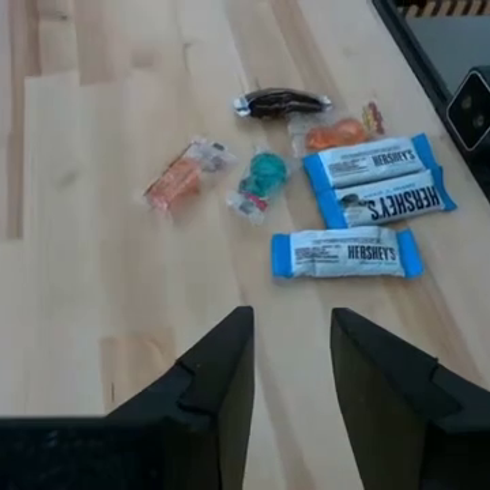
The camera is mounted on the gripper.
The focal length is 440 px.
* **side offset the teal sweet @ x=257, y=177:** 9 millimetres to the left.
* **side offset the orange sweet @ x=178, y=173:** 65 millimetres to the left.
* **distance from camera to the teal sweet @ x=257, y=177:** 307 millimetres.
